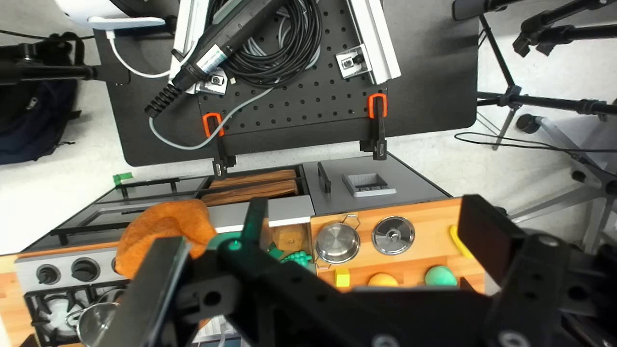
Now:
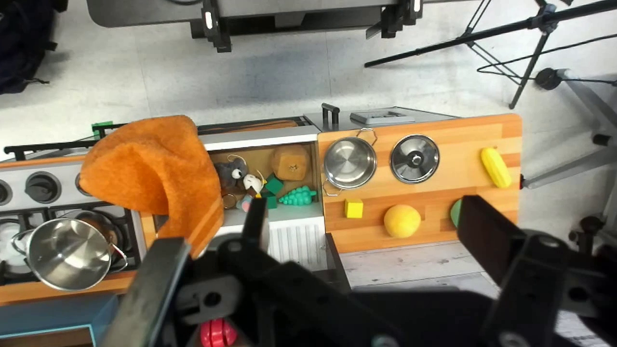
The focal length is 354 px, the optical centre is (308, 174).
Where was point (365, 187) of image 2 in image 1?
[351, 261]
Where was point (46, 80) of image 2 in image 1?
[72, 141]
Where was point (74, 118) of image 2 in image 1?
[97, 170]
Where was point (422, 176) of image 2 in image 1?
[400, 248]
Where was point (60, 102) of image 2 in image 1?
[84, 158]
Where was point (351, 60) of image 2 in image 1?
hidden
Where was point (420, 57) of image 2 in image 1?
hidden
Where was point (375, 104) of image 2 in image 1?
hidden
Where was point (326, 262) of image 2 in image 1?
hidden
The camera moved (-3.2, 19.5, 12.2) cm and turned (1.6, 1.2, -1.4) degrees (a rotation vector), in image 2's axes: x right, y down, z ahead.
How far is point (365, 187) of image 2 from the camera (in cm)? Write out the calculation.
In image 1: (351, 261)
Lens distortion: small
Corrected for the turn = (351, 261) rotated by (-1.6, -1.2, 1.4) degrees = (342, 272)
Parallax in y = 272 - 187 = 85 px
Pixels from centre = 272 - 174 = 98 px
Depth = (focal length * move down - pixels from centre * move ahead) / parallax = (354 * 19.5 - 98 * 12.2) / 85 = (6903 - 1195.6) / 85 = 5707.4 / 85 = 67.1 cm
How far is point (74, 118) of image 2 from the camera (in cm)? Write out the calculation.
In image 1: (97, 170)
Lens distortion: small
Corrected for the turn = (97, 170) rotated by (-1.6, -1.2, 1.4) degrees = (87, 175)
Parallax in y = 175 - 118 = 57 px
Pixels from centre = 175 - 174 = 1 px
Depth = (focal length * move down - pixels from centre * move ahead) / parallax = (354 * 19.5 - 1 * 12.2) / 57 = (6903 - 12.2) / 57 = 6890.8 / 57 = 120.9 cm
